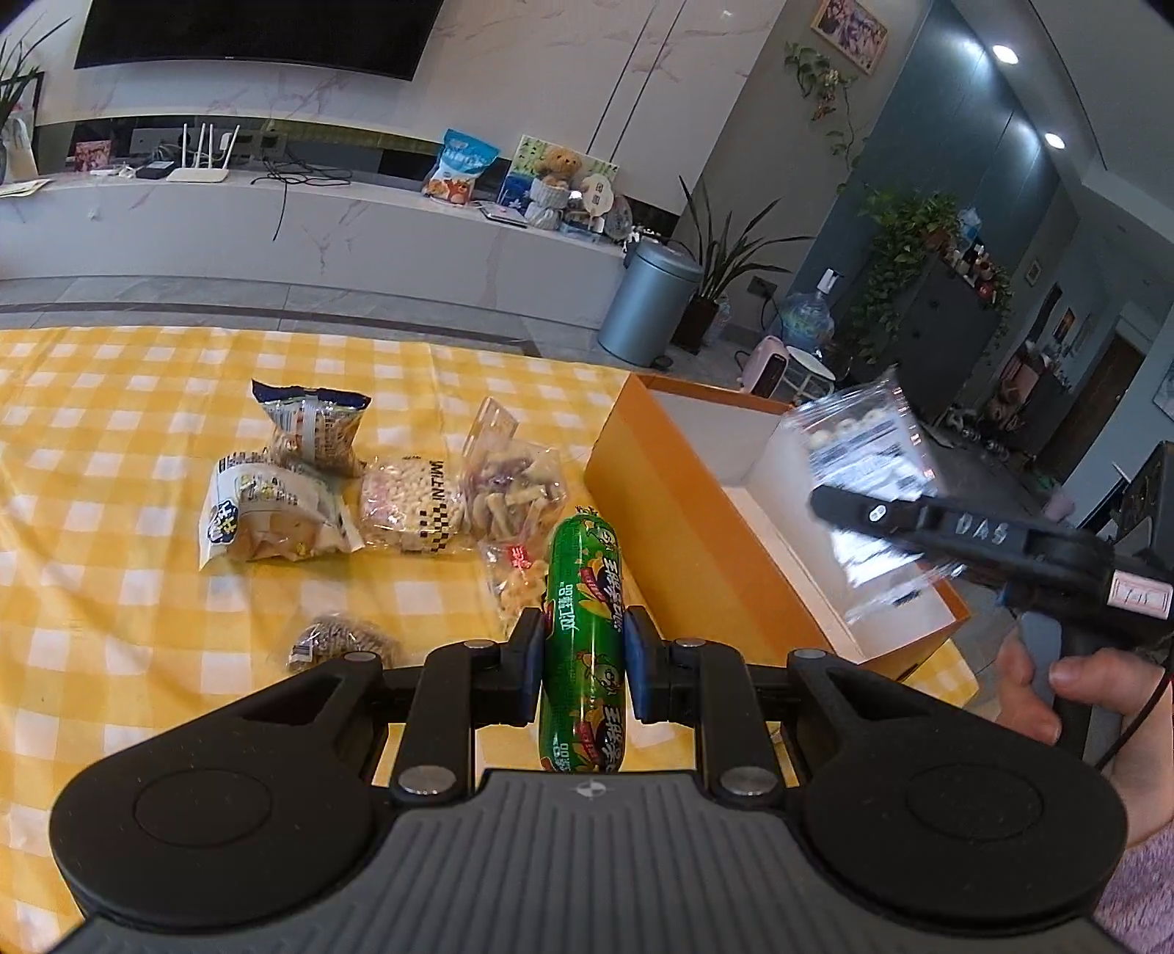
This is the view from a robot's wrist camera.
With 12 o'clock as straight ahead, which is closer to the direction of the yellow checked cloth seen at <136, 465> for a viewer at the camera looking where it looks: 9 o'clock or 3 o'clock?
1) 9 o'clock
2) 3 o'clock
1
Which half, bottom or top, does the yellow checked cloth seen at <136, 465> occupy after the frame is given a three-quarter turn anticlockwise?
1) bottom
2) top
2
